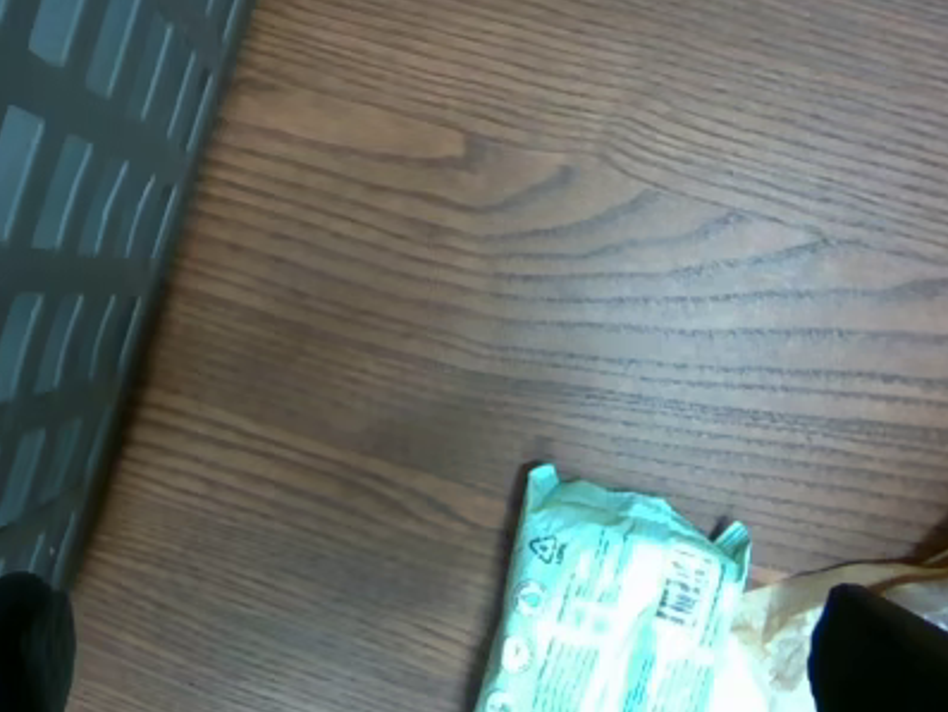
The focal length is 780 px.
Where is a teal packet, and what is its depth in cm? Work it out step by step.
Location: (626, 584)
Endpoints: (502, 617), (712, 672)
Span in the image = sqrt((712 - 502)**2 + (672 - 617)**2) = 217 px
Physical span ~ 7.1 cm
Depth = focal length * physical span / span in the image = 780 * 7.1 / 217 = 25.5 cm
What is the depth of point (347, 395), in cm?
28.6
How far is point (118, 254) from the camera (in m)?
0.226
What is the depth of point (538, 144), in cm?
27.9
